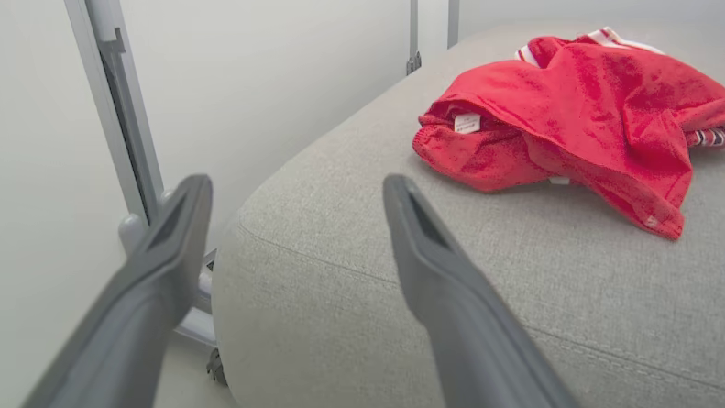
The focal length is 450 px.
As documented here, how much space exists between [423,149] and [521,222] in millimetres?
115

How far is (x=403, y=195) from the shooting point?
0.324 ft

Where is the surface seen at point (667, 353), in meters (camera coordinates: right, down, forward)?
(0.179, 0.087, 0.289)

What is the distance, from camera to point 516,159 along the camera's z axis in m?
0.384

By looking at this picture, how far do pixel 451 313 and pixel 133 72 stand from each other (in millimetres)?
648

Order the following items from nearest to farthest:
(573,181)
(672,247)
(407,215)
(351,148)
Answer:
(407,215)
(672,247)
(573,181)
(351,148)

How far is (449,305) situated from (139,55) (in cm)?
65.7

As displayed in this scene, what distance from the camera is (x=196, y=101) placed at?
2.341 feet

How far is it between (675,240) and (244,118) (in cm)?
69.0

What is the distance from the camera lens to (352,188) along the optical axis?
441mm

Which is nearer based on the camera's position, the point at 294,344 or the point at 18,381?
the point at 294,344

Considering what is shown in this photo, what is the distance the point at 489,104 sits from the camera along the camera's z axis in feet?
1.279

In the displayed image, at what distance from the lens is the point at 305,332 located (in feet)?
1.284

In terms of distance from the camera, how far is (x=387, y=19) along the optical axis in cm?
130.2

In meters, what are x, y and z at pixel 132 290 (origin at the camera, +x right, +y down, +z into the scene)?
(-0.037, 0.014, 0.071)

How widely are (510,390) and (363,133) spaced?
505 mm

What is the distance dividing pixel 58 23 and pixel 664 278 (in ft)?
2.101

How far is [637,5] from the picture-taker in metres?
1.142

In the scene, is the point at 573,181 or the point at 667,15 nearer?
the point at 573,181

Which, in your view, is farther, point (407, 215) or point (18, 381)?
point (18, 381)

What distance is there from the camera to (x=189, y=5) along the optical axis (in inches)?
25.65

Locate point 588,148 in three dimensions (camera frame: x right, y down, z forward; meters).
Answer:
(0.175, -0.044, 0.364)

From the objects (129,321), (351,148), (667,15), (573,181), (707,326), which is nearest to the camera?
(129,321)
